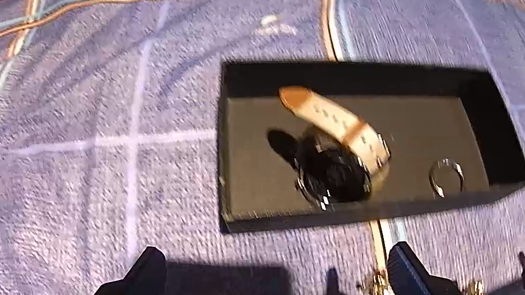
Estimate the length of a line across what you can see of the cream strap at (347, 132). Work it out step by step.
Physical size: about 6.5 cm
Edge pixels: (291, 86), (385, 163)
Size in the image = sqrt((385 - 291)^2 + (163 - 86)^2) = 122 px
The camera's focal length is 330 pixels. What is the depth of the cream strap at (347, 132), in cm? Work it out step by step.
Distance from the camera = focal length * physical size / size in the image = 330 * 6.5 / 122 = 17.6 cm
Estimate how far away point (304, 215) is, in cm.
16.3
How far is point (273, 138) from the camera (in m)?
0.217
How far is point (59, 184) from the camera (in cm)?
18.5
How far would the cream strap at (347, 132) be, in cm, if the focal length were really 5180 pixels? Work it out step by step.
Distance from the camera = focal length * physical size / size in the image = 5180 * 6.5 / 122 = 276.0 cm
